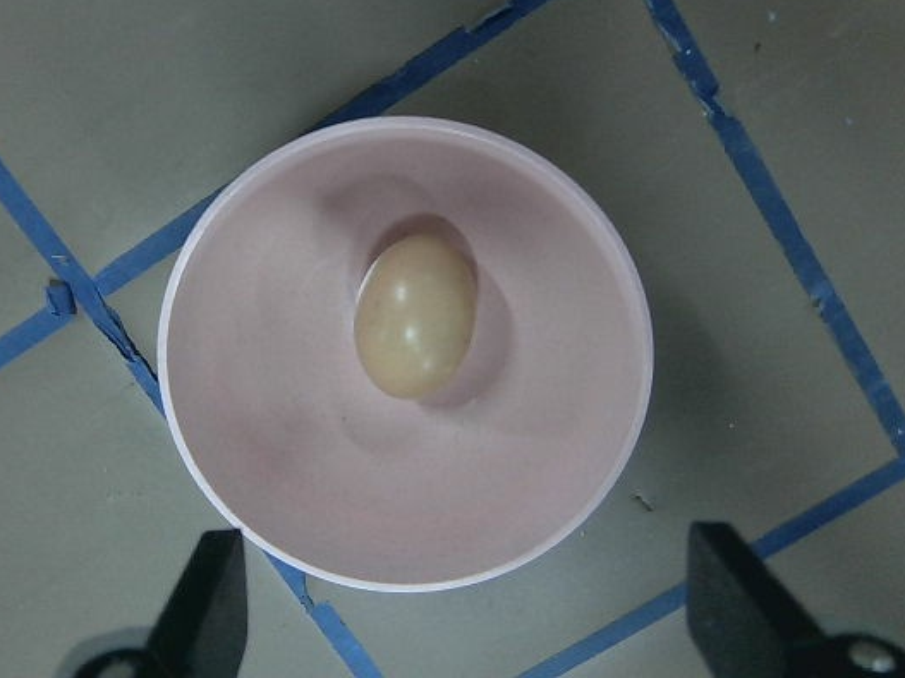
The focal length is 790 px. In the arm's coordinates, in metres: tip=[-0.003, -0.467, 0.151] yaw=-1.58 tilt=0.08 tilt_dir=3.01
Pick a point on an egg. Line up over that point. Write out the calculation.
Egg: pixel (416, 299)
Going straight down, the gripper lands at: (439, 379)
Error right in the picture ≈ -0.007 m
Error up in the picture ≈ 0.027 m
Picture right, in the arm's axes = (cos(yaw), sin(yaw)) = (cos(-1.58), sin(-1.58)) = (-0.009, -1.000)
Picture up, in the arm's axes = (-sin(yaw), cos(yaw)) = (1.000, -0.009)
Move = error right · picture right + error up · picture up = -0.007 · (-0.009, -1.000) + 0.027 · (1.000, -0.009) = (0.027, 0.007) m
New position = tip + move = (-0.003, -0.467) + (0.027, 0.007) = (0.024, -0.460) m
Length of the move = √(0.027² + 0.007²) = 0.028 m
Already lined up (within 0.02 m)? 0.028 ≥ 0.02, so no
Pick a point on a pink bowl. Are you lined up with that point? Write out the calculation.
Pink bowl: pixel (373, 490)
Going straight down, the gripper lands at: (439, 379)
Error right in the picture ≈ -0.023 m
Error up in the picture ≈ -0.044 m
Picture right, in the arm's axes = (cos(yaw), sin(yaw)) = (cos(-1.58), sin(-1.58)) = (-0.009, -1.000)
Picture up, in the arm's axes = (-sin(yaw), cos(yaw)) = (1.000, -0.009)
Move = error right · picture right + error up · picture up = -0.023 · (-0.009, -1.000) + (-0.044) · (1.000, -0.009) = (-0.044, 0.023) m
New position = tip + move = (-0.003, -0.467) + (-0.044, 0.023) = (-0.047, -0.444) m
Length of the move = √((-0.044)² + 0.023²) = 0.050 m
Lined up (within 0.02 m)? 0.050 ≥ 0.02, so no
